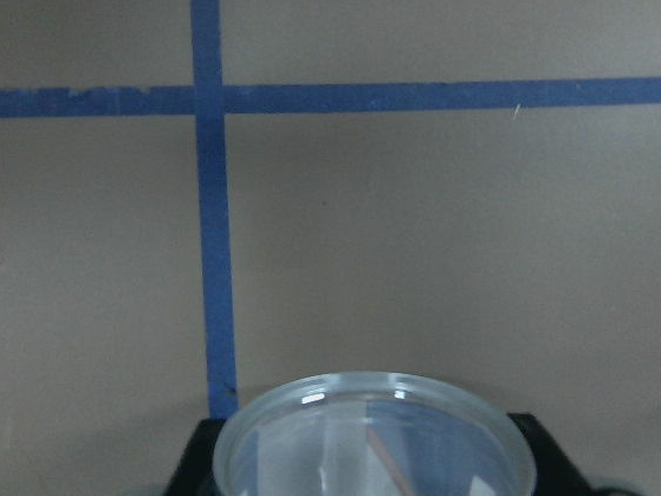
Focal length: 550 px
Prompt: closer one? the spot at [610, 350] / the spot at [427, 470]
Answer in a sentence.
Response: That's the spot at [427, 470].

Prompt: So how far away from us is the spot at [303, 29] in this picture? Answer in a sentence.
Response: It's about 18.9cm away.

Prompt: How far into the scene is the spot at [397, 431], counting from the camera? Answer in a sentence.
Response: The depth is 16.9cm.

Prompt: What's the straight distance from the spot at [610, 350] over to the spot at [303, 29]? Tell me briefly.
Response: approx 16.1cm

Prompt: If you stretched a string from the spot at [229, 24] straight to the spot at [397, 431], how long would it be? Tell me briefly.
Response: Around 14.5cm, point to point.

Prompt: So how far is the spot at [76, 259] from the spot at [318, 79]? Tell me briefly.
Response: ~10.3cm

